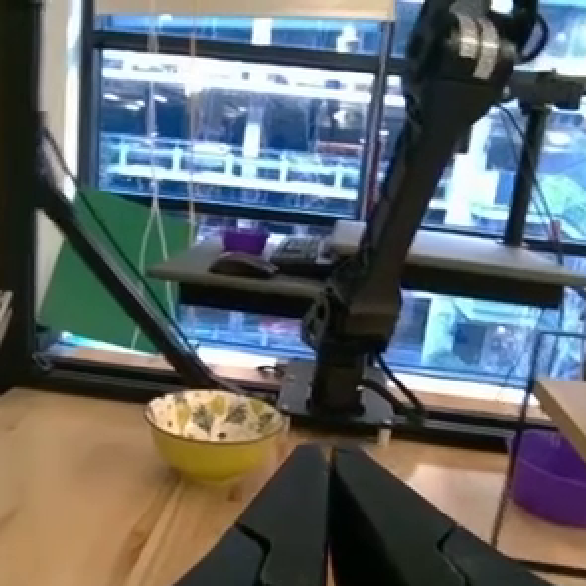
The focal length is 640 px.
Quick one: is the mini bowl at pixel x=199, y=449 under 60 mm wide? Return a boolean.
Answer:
false
